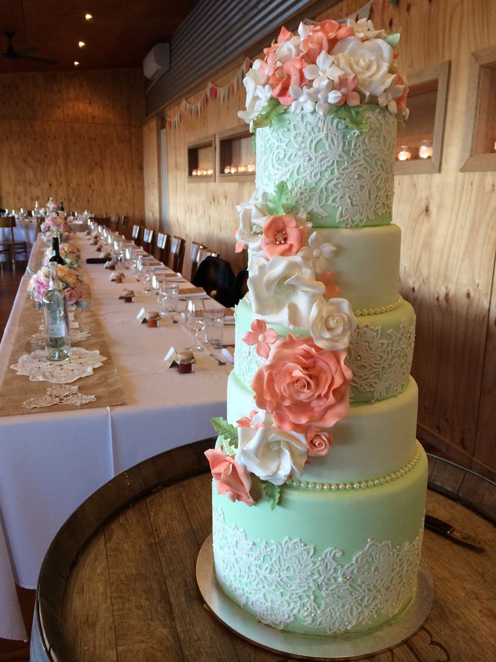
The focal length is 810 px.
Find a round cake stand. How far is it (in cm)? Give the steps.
Location: (307, 640)
Edge pixels: (206, 604), (414, 632)
Span in the image = sqrt((414 - 206)^2 + (632 - 604)^2) = 210 px
Real span: about 28.3 cm
Distance from the camera = focal length * real span / span in the image = 810 * 28.3 / 210 = 109.2 cm
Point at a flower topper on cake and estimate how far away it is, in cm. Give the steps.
Location: (327, 73)
Edge pixels: (244, 84), (395, 64)
Span in the image = sqrt((395 - 244)^2 + (84 - 64)^2) = 152 px
Real span: about 18.8 cm
Distance from the camera = focal length * real span / span in the image = 810 * 18.8 / 152 = 100.2 cm
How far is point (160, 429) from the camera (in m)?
1.693
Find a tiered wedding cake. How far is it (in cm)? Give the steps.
Location: (320, 351)
Edge pixels: (315, 629), (325, 25)
Span in the image = sqrt((325 - 315)^2 + (629 - 25)^2) = 604 px
Real span: about 78.0 cm
Distance from the camera = focal length * real span / span in the image = 810 * 78.0 / 604 = 104.6 cm
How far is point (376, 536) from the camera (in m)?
1.085
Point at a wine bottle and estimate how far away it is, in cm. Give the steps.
Location: (55, 320)
Edge pixels: (52, 262), (58, 360)
Span in the image = sqrt((58 - 52)^2 + (360 - 262)^2) = 98 px
Real span: about 25.2 cm
Distance from the camera = focal length * real span / span in the image = 810 * 25.2 / 98 = 208.3 cm
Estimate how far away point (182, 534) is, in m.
1.289
